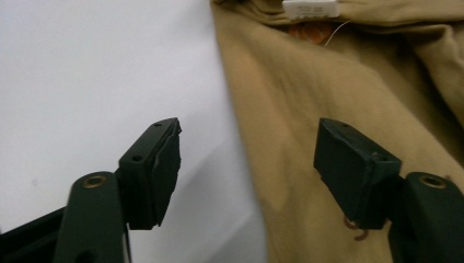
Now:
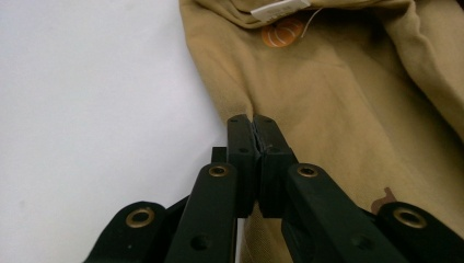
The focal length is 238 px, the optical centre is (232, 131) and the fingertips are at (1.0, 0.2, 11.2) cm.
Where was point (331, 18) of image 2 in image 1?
[358, 32]
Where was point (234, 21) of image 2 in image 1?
[259, 19]
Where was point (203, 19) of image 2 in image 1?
[228, 19]
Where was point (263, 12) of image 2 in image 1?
[294, 6]
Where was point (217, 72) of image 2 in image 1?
[239, 63]
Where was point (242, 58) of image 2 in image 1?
[266, 49]
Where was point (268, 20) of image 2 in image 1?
[294, 18]
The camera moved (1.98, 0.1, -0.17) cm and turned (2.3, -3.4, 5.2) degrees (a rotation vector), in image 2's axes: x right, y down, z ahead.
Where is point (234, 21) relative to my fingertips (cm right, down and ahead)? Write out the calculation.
In image 1: (259, 19)
Lens distortion: small
With the camera's turn undone = (259, 19) rotated by (-2.3, 3.4, -5.2) degrees = (263, 27)
Shift in x = 263 - 234 = 29 px
Pixels from centre = 263 - 232 = 31 px
Depth = (focal length × move right - pixels from centre × move ahead) / shift = (238 × 1.98 - 31 × (-0.17)) / 29 = (471.24 - (-5.27)) / 29 = 476.51 / 29 = 16.4 cm
Right of the camera = (x - centre x) × depth / focal length = (234 - 232) × 16.4 / 238 = 0.1 cm
Down from the camera = (y - centre y) × depth / focal length = (21 - 131) × 16.4 / 238 = -7.6 cm
Offset = (right, down, depth) - fingertips = (0.1, -7.6, 16.4) - (1.0, 0.2, 11.2) = (-0.9, -7.8, 5.2) cm
Between the fingers? no
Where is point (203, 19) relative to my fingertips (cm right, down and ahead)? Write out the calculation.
In image 1: (228, 19)
Lens distortion: small
With the camera's turn undone = (228, 19) rotated by (-2.3, 3.4, -5.2) degrees = (233, 31)
Shift in x = 233 - 203 = 30 px
Pixels from centre = 233 - 232 = 1 px
Depth = (focal length × move right - pixels from centre × move ahead) / shift = (238 × 1.98 - 1 × (-0.17)) / 30 = (471.24 - (-0.17)) / 30 = 471.41 / 30 = 15.7 cm
Right of the camera = (x - centre x) × depth / focal length = (203 - 232) × 15.7 / 238 = -1.9 cm
Down from the camera = (y - centre y) × depth / focal length = (19 - 131) × 15.7 / 238 = -7.4 cm
Offset = (right, down, depth) - fingertips = (-1.9, -7.4, 15.7) - (1.0, 0.2, 11.2) = (-2.9, -7.6, 4.5) cm
Between the fingers? no
